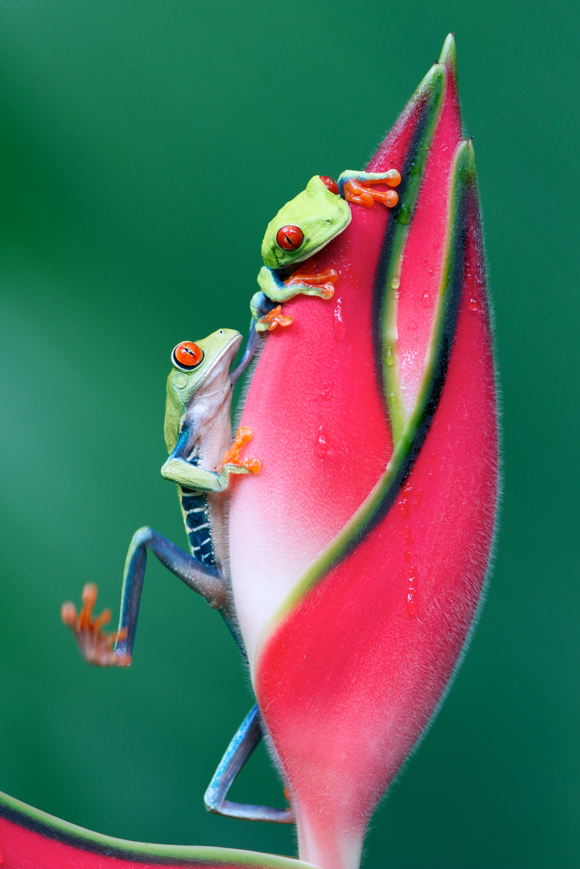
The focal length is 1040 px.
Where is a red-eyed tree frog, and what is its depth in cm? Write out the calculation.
Location: (204, 530)
Opposite edges: (197, 342), (208, 808)
Size in pixels = √((208 - 197)² + (808 - 342)²) = 466 px
Actual size ≈ 7.0 cm
Distance = focal length · actual size / size in pixels = 1040 · 7.0 / 466 = 15.6 cm
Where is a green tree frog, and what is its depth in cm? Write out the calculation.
Location: (311, 238)
Opposite edges: (254, 318), (364, 172)
Size in pixels = √((364 - 254)² + (318 - 172)²) = 183 px
Actual size ≈ 2.3 cm
Distance = focal length · actual size / size in pixels = 1040 · 2.3 / 183 = 13.1 cm
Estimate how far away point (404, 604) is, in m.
0.12
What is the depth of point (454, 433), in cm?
12.1
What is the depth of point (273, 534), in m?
0.12
